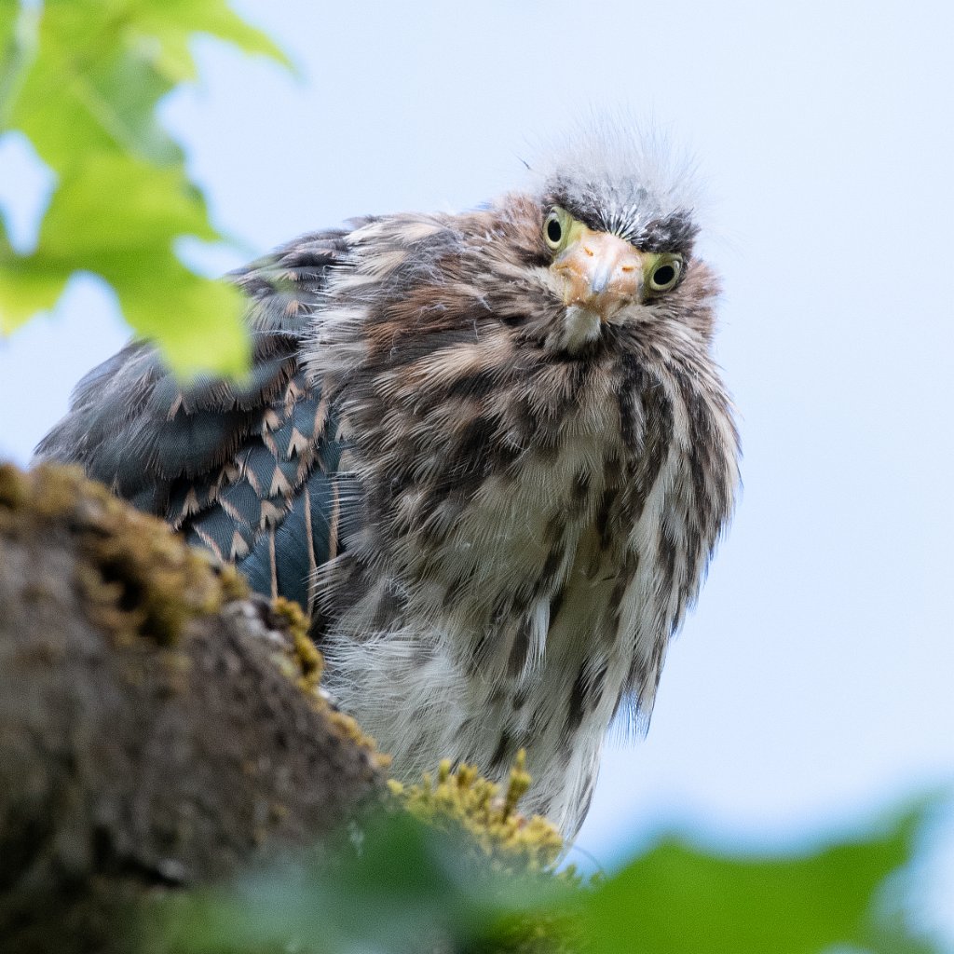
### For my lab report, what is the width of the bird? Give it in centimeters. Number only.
14

